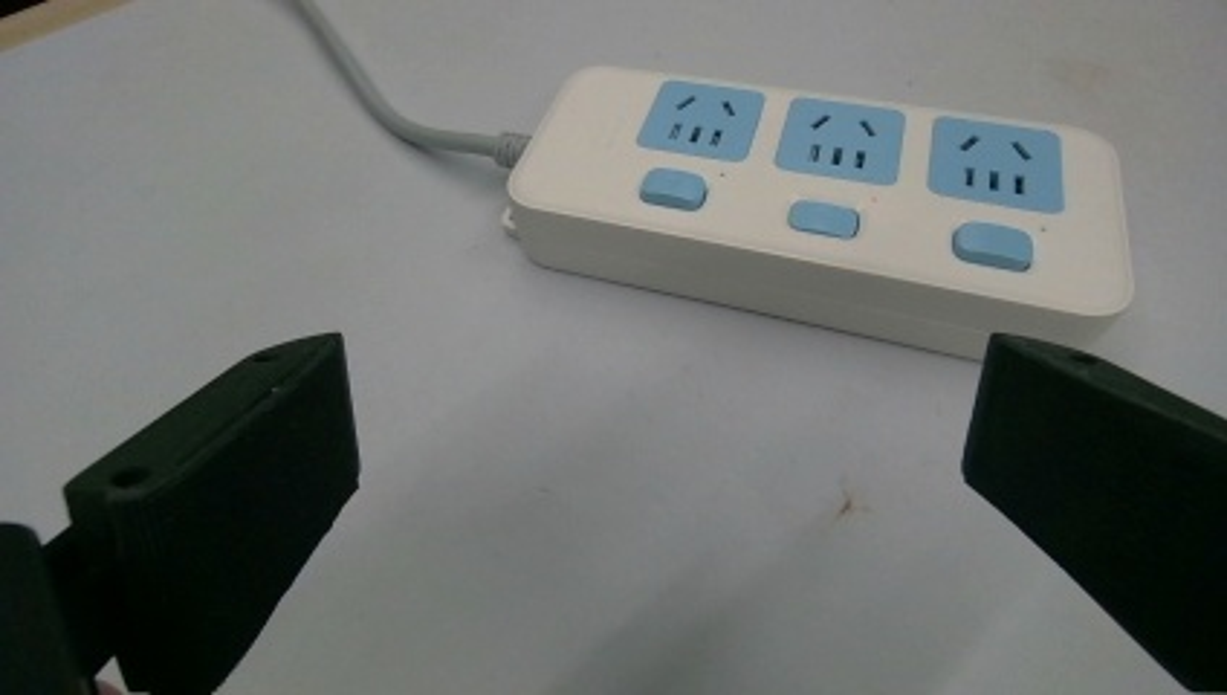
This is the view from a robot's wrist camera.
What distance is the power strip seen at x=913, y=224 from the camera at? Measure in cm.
approximately 16.7 centimetres
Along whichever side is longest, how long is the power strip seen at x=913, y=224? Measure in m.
approximately 0.166 metres
